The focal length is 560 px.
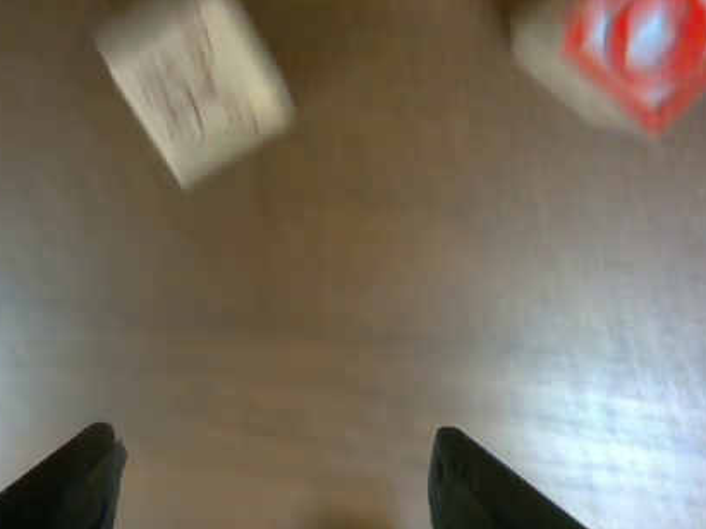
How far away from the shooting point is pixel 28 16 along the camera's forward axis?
5.15 inches

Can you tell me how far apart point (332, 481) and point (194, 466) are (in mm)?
48

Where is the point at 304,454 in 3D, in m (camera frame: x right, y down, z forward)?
(-0.017, 0.065, 0.191)

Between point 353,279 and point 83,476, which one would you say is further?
point 353,279

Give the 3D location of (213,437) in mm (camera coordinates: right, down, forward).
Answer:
(-48, 59, 187)

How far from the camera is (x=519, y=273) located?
0.556 ft

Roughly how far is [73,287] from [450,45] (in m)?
0.13

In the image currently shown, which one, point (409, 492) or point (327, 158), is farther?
point (409, 492)

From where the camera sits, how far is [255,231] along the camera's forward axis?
158mm

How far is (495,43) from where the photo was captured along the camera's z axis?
14.4 centimetres

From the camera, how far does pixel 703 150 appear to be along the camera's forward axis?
0.520ft

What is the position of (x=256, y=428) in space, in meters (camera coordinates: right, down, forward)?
(-0.033, 0.055, 0.186)

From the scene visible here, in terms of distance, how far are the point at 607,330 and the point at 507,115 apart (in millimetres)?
74

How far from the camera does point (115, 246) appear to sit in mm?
157

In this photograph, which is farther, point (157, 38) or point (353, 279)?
point (353, 279)

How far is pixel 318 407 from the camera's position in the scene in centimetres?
18.4

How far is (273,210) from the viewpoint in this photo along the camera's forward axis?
0.16 metres

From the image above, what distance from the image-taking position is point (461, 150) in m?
0.15

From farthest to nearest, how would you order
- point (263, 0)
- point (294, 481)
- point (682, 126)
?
point (294, 481)
point (682, 126)
point (263, 0)

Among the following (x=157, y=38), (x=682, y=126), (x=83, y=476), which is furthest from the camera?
(x=682, y=126)

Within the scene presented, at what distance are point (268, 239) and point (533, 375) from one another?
0.09 metres

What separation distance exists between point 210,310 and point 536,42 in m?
0.12

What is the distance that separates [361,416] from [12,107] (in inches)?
5.54
